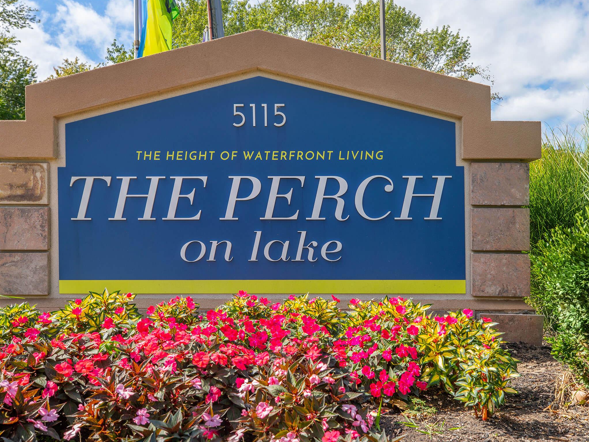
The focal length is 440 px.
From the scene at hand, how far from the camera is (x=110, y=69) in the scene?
489cm

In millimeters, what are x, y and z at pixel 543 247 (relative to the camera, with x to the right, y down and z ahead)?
(2878, 308, 4987)

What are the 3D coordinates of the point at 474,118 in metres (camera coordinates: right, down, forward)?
(1.97, -1.12, 4.74)

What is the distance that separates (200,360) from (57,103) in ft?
12.4

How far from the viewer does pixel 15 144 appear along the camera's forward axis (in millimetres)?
4825

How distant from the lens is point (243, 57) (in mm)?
4907

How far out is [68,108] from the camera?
4.89 m

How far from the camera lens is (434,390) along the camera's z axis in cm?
342

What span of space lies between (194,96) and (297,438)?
391 cm

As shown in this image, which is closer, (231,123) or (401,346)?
(401,346)

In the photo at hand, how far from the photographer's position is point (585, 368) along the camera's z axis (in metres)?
3.09

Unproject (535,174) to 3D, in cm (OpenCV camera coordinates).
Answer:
(352, -68, 631)

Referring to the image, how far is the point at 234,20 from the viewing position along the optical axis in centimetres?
3135

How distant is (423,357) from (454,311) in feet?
5.51

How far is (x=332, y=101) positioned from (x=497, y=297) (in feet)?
9.38

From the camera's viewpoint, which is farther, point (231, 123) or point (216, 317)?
point (231, 123)

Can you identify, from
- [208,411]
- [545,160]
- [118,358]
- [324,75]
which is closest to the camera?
[208,411]

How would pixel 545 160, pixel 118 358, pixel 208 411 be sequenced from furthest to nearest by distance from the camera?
1. pixel 545 160
2. pixel 118 358
3. pixel 208 411

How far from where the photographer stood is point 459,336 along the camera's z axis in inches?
136

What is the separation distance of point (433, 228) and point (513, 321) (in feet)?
4.33

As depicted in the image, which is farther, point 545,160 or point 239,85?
point 545,160

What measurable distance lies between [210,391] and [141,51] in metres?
11.5

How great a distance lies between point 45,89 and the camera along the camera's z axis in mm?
4884
